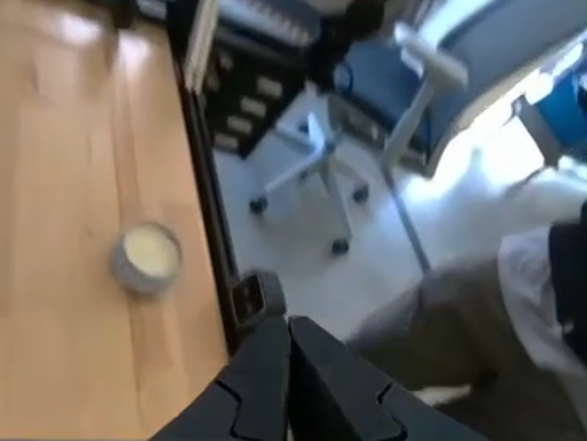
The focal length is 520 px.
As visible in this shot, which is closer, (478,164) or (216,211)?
(216,211)

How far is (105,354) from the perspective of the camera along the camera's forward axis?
395 mm

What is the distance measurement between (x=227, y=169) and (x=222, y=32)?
3.880 feet

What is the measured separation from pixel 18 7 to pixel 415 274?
6.556 ft

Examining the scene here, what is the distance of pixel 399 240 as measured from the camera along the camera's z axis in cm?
239.8

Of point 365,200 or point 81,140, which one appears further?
point 365,200

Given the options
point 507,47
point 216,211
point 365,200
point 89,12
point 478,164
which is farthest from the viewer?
point 478,164

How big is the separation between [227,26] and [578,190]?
4.216m

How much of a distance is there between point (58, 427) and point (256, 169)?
5.637ft

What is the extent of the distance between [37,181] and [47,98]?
10.9 centimetres

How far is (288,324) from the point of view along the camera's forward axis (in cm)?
10.1

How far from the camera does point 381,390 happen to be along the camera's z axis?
0.072m

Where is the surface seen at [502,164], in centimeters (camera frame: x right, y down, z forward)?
(142.6, -37.7, 379.3)

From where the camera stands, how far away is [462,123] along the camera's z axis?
1.634 m

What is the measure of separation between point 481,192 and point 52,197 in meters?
3.151

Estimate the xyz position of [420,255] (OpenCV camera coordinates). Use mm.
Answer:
(566, 160, 2434)

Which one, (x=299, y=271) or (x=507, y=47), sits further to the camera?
(x=299, y=271)

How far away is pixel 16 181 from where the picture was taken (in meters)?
0.434

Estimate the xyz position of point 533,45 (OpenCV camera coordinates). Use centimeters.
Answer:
(66.2, -48.5, 155.8)

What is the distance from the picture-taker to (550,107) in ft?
12.146

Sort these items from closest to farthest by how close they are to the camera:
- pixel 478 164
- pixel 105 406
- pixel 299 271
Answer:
pixel 105 406
pixel 299 271
pixel 478 164

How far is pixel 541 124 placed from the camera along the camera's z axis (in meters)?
3.750

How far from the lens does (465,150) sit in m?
3.541
